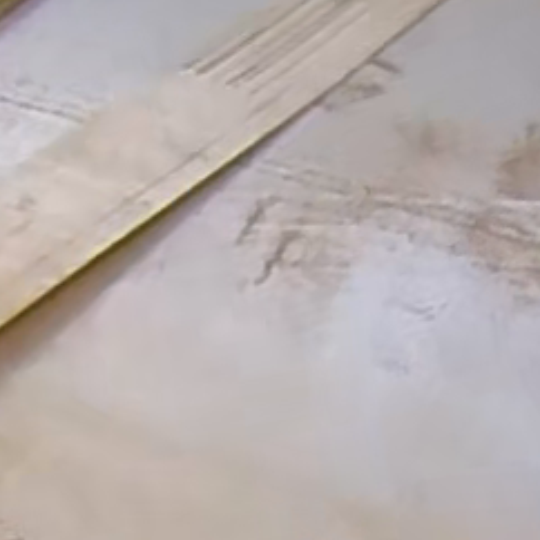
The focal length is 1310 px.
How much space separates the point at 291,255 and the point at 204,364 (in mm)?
128

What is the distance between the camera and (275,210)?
969 millimetres

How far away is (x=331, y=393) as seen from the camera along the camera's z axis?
0.82 m

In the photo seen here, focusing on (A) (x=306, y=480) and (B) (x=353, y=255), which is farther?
(B) (x=353, y=255)

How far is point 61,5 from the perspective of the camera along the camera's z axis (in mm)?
1212

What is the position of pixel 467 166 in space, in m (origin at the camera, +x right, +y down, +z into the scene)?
(0.149, -0.077, 1.026)

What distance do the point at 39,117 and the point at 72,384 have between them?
0.31 m

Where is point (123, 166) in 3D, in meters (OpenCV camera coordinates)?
(-0.109, -0.077, 0.981)

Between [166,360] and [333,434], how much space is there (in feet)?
0.41

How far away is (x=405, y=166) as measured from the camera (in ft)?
3.35

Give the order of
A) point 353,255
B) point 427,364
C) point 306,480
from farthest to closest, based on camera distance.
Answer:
point 353,255, point 427,364, point 306,480

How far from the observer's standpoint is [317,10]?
1227 mm

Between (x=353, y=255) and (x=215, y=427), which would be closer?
(x=215, y=427)

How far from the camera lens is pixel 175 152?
1007 millimetres

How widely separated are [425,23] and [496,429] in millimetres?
509

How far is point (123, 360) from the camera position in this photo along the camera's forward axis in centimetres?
84.0

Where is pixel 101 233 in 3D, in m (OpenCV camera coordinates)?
(-0.115, -0.025, 0.895)

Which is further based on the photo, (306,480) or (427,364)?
(427,364)

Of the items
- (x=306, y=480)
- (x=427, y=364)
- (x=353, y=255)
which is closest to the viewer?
(x=306, y=480)

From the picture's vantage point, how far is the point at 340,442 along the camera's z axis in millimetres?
788

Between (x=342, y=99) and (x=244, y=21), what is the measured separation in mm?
183

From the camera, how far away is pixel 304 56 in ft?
3.75

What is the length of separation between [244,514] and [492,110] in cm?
48.5
